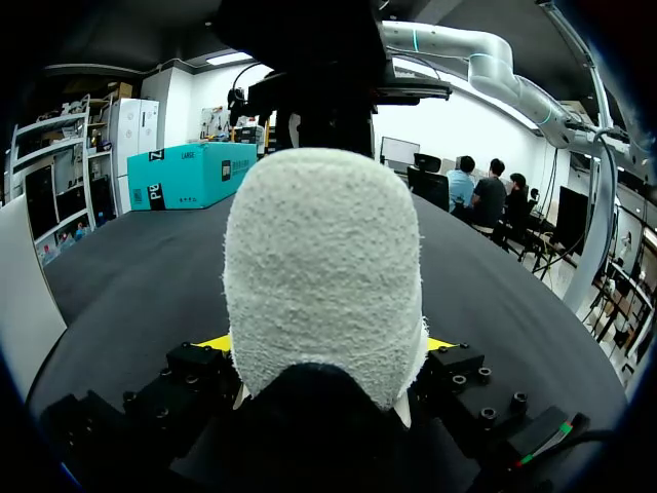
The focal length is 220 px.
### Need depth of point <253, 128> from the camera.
2.41 m from the camera.

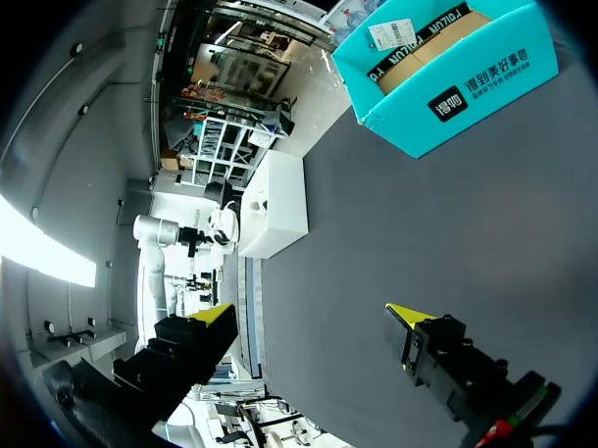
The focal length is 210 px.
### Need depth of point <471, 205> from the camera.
0.23 m from the camera.

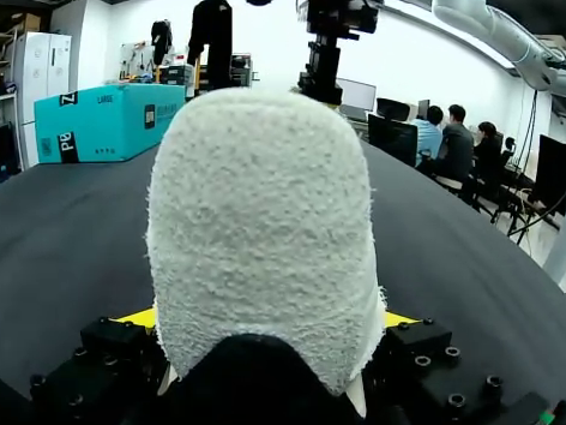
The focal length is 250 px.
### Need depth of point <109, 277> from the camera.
0.16 m from the camera.

